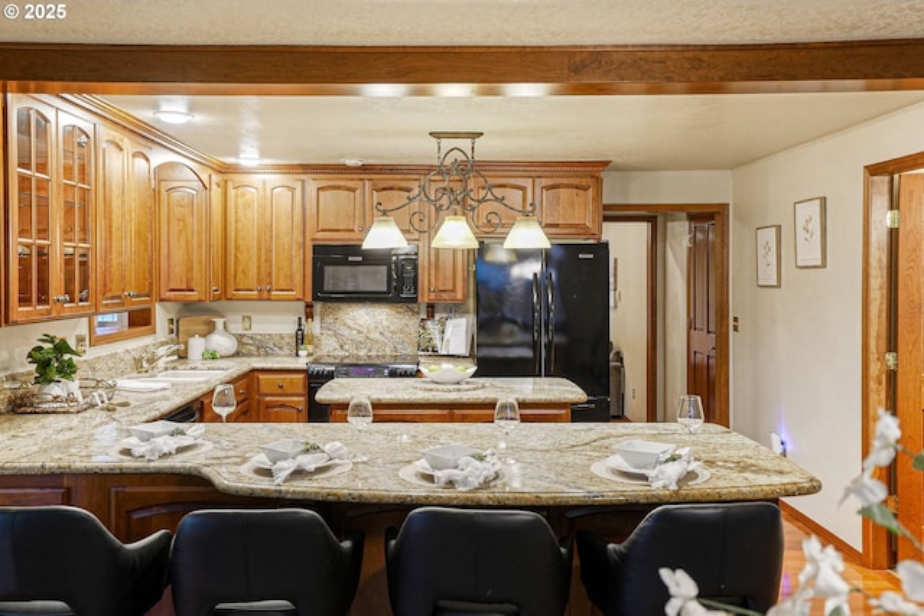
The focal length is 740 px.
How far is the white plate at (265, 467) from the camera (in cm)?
226.3
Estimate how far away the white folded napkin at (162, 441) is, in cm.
246.1
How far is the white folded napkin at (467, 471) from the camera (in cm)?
210.4
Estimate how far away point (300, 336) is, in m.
5.896
